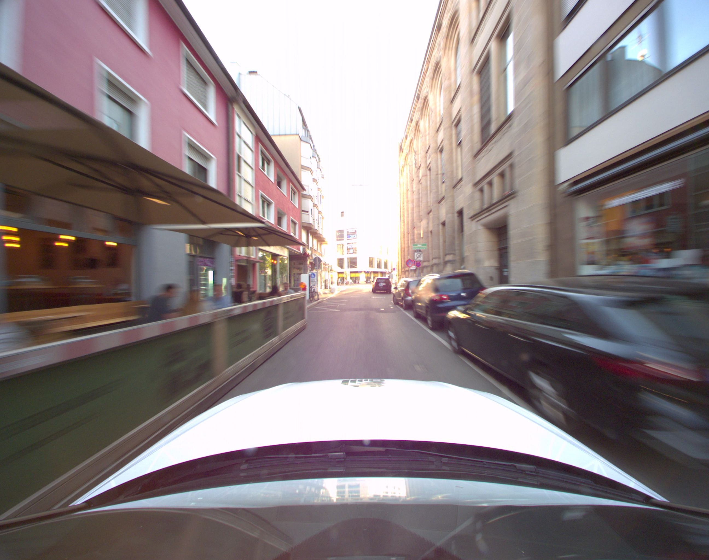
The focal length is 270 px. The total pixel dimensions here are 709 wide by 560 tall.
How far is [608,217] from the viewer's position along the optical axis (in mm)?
7762

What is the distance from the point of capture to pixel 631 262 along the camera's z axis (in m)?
6.83

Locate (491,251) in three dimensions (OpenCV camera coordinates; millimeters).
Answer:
(5906, -1175, 11879)

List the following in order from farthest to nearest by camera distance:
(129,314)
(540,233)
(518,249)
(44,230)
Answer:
1. (518,249)
2. (540,233)
3. (44,230)
4. (129,314)

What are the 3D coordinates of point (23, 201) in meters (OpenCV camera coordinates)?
(-6.53, -1.47, 5.15)

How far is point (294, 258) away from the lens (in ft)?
92.1

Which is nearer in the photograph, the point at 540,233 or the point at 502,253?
the point at 540,233

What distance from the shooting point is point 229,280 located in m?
11.7

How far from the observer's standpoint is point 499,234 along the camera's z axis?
38.9 feet

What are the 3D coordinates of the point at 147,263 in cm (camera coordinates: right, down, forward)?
(-599, -41, 751)

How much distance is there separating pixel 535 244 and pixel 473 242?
4606 millimetres

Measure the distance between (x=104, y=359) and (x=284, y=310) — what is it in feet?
15.2

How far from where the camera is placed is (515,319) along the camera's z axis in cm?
332

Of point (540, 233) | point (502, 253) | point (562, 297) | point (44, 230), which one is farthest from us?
point (502, 253)

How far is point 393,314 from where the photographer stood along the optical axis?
11.2 meters

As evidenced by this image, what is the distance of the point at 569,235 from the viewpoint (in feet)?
23.8

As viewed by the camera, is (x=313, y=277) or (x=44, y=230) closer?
(x=44, y=230)

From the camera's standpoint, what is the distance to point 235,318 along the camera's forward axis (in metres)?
4.16

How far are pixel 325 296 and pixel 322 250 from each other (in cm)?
1446

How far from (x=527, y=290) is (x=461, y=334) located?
6.18ft

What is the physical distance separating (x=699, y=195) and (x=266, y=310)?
1208 centimetres

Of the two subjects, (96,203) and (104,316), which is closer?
(96,203)

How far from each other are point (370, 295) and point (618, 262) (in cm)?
1829
